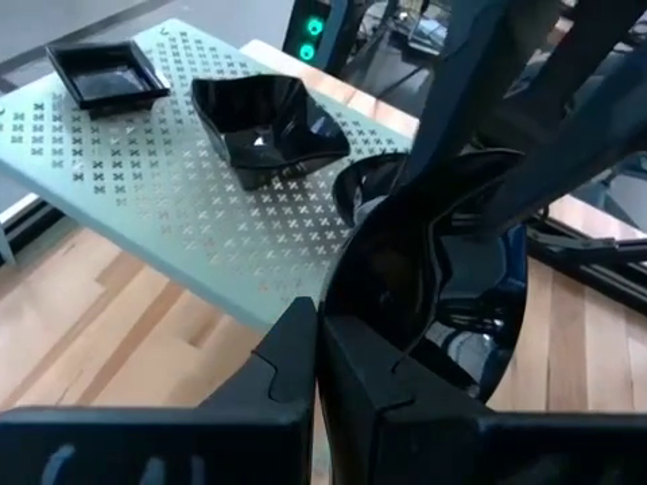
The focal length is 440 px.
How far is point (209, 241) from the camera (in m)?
0.259
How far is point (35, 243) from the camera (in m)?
0.399
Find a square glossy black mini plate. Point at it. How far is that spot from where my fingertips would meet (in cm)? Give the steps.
Where the fingertips would meet: at (322, 322), depth ~ 11.0 cm
Square glossy black mini plate: at (112, 80), depth ~ 30.5 cm
Forward = object depth - fingertip depth = 30.5 - 11.0 = 19.5 cm
Right of the fingertips ~ -12.9 cm
Down from the fingertips ~ -13.6 cm
Distance = sqrt(forward**2 + right**2 + down**2) = sqrt(19.5**2 + (-12.9)**2 + (-13.6)**2) = 27.0 cm
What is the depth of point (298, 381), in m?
0.065
